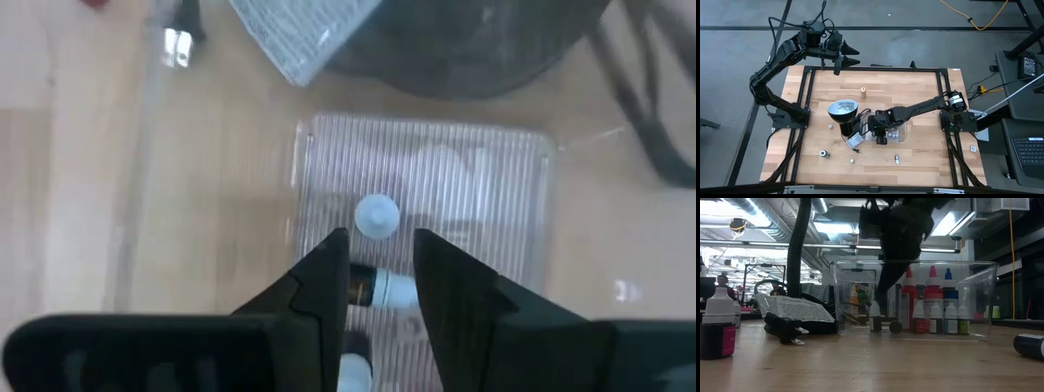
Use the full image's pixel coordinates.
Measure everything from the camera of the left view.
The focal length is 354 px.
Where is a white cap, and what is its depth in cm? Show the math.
Position in the image: (377, 215)
Opposite edges: (376, 194), (376, 240)
Size in the image = 240 − 194 = 46 px
Real size ≈ 2.1 cm
Depth = focal length × real size ÷ size in the image = 354 × 2.1 ÷ 46 = 16.2 cm
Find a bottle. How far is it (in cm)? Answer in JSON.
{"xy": [383, 291], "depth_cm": 15.2}
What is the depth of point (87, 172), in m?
0.186
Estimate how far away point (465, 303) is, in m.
0.069
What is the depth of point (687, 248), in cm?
16.1
